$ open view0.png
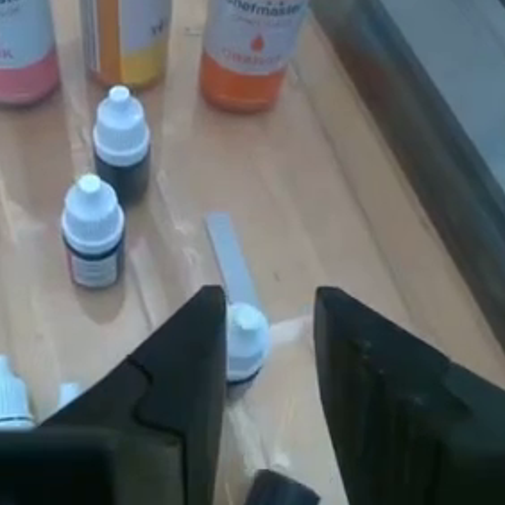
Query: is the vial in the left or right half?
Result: left
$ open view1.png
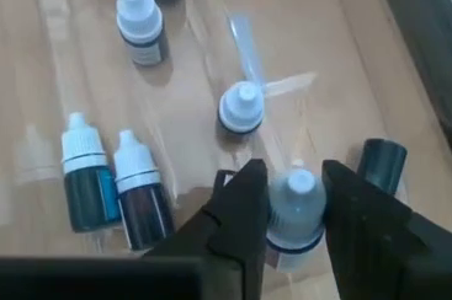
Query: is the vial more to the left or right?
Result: left
